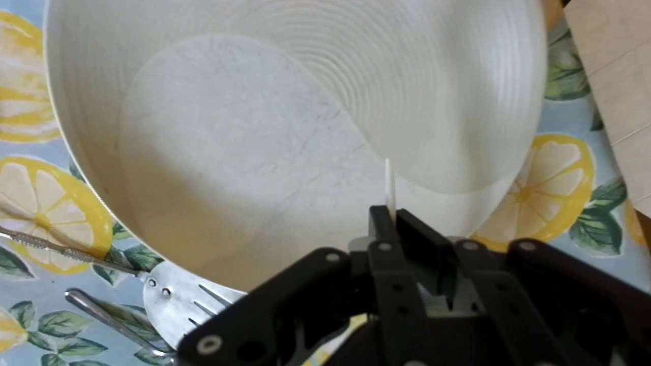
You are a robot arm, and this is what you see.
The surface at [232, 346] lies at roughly 9 centimetres from the camera.
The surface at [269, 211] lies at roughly 22 centimetres from the camera.
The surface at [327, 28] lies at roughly 17 centimetres from the camera.
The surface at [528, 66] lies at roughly 16 centimetres from the camera.
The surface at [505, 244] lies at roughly 24 centimetres from the camera.
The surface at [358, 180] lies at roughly 21 centimetres from the camera.
